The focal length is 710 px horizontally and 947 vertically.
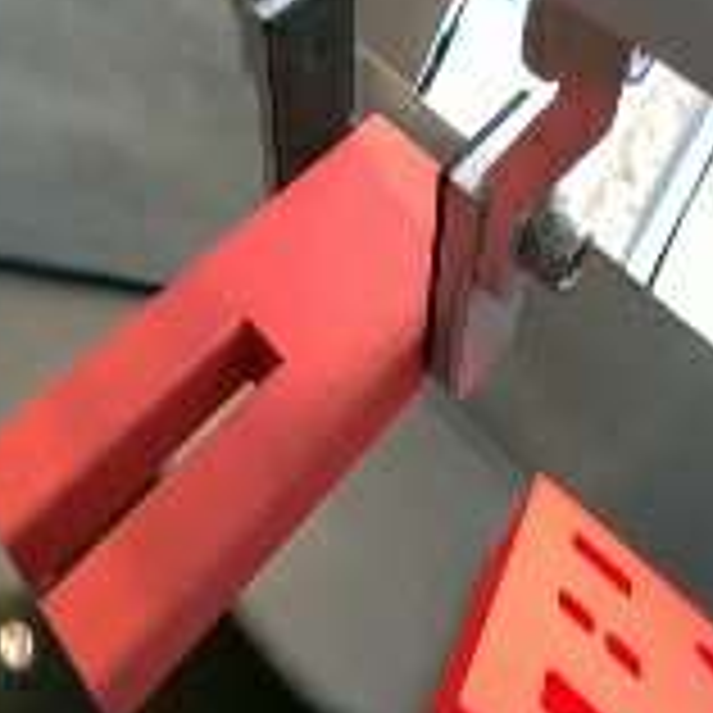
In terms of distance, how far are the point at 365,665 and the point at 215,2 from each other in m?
0.386

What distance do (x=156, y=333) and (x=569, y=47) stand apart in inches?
2.92

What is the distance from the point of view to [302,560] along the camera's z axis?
0.326 m

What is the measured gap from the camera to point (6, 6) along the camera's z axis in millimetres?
380

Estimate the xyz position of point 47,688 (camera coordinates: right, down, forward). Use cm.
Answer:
(-8.8, 7.1, 19.8)

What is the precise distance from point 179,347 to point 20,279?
0.925 ft

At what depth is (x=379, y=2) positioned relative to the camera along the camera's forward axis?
59.38 inches

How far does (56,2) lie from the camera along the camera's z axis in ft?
1.338

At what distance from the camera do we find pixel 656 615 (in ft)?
1.201

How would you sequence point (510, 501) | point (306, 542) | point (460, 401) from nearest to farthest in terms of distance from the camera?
point (306, 542) < point (510, 501) < point (460, 401)

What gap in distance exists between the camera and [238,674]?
7.09 inches

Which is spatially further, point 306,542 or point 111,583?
point 306,542

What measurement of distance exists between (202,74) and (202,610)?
0.440 m

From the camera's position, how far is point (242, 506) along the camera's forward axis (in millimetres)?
107

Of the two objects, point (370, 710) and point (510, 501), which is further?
point (510, 501)

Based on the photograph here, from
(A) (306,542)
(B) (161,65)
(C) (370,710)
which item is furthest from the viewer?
(B) (161,65)

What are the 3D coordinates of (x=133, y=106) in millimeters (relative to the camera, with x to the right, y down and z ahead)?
(-138, -116, 443)

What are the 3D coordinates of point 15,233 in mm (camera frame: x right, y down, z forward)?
(-175, -47, 363)

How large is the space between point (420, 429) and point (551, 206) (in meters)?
0.418

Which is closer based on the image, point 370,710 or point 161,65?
point 370,710

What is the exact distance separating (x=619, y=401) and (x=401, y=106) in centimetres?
28.9

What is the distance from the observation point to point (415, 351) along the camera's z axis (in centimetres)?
12.9

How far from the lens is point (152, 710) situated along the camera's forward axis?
198 mm
